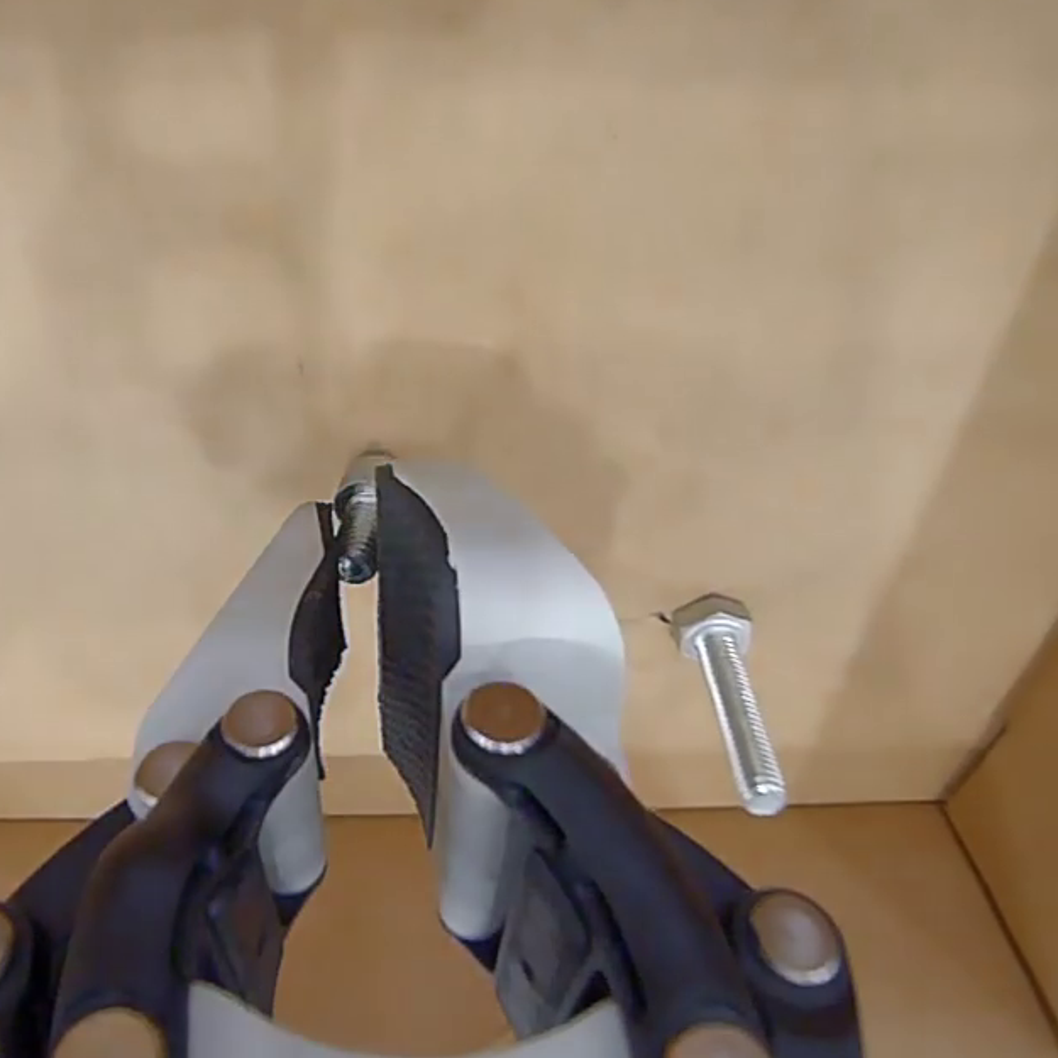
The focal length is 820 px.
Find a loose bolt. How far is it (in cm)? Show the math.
Pixel: (730, 701)
Opposite edges: (697, 599), (788, 802)
Apparent span = sqrt((788 - 697)^2 + (802 - 599)^2) = 222 px
Physical span ≈ 3.9 cm
Depth = focal length * physical span / apparent span = 820 * 3.9 / 222 = 14.4 cm
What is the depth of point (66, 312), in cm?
11.5
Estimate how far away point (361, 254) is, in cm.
11.0
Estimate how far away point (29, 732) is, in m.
0.18
